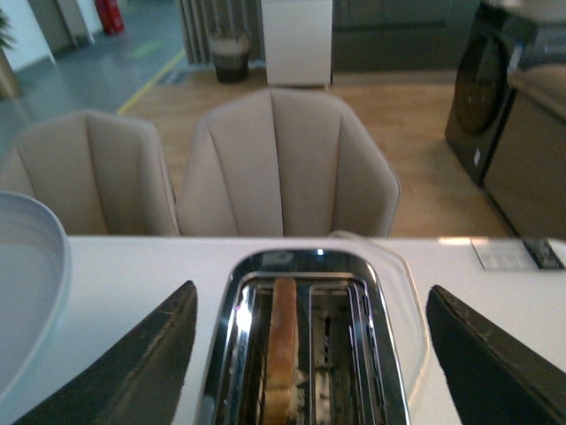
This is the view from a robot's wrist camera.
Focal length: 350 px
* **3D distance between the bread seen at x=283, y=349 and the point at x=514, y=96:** 1924 mm
